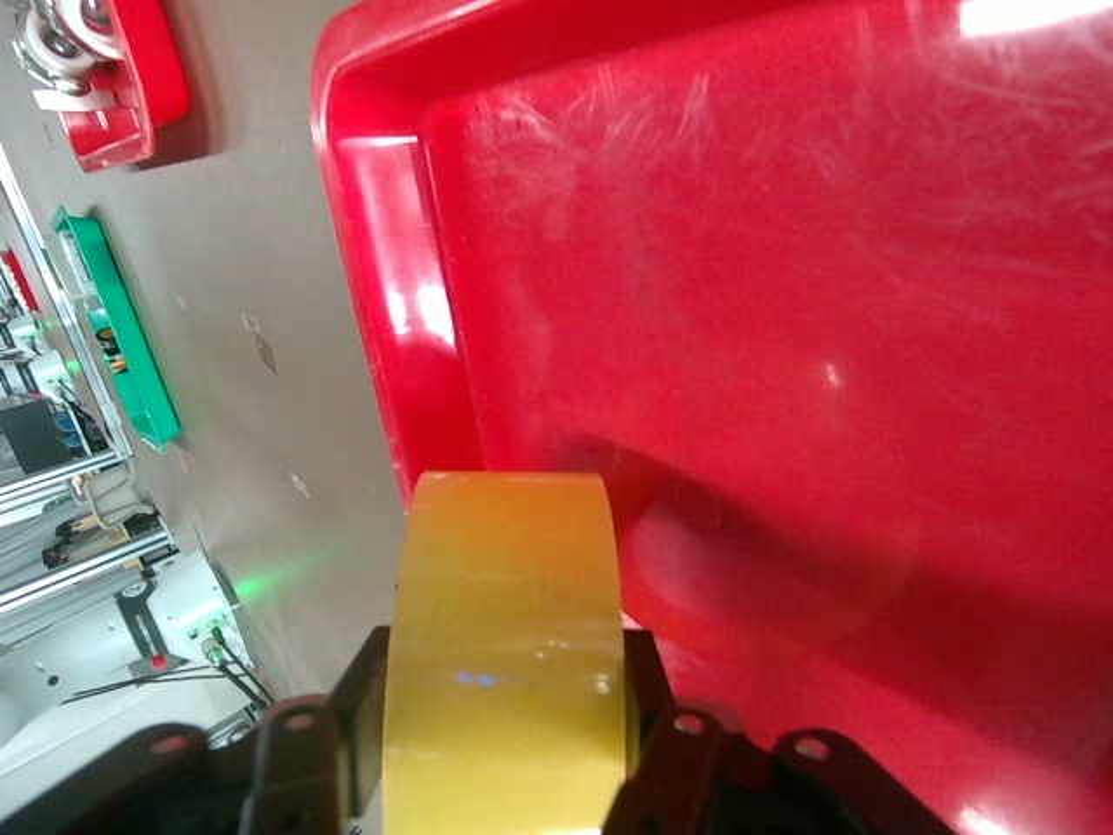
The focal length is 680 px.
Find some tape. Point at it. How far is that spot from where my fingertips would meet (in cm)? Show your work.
Where the fingertips would meet: at (516, 665), depth ≈ 16.4 cm
Tape: at (503, 628), depth ≈ 14.3 cm
Forward = object depth - fingertip depth = 14.3 - 16.4 = -2.1 cm
Right of the fingertips ≈ -0.1 cm
Down from the fingertips ≈ -1.5 cm
Distance = √(forward² + right² + down²) = √((-2.1)² + (-0.1)² + (-1.5)²) = 2.6 cm
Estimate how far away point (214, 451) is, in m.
0.769
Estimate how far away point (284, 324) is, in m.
0.414
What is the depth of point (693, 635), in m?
0.209
